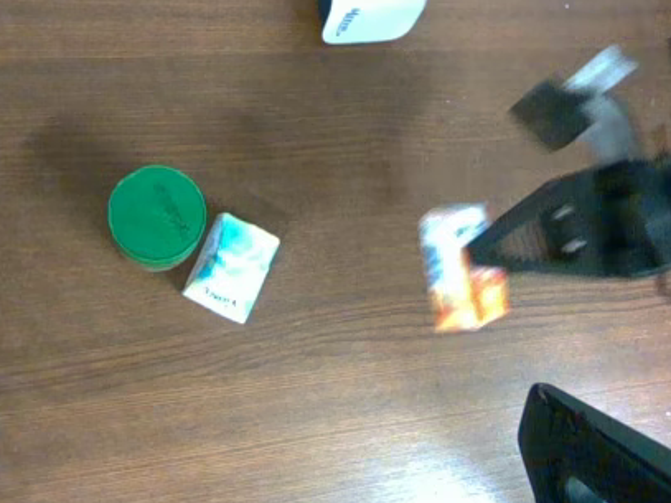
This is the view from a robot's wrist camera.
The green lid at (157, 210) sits 28.0 cm from the gripper's fingertips.
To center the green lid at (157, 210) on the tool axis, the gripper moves 6.9 cm left and 7.6 cm down.
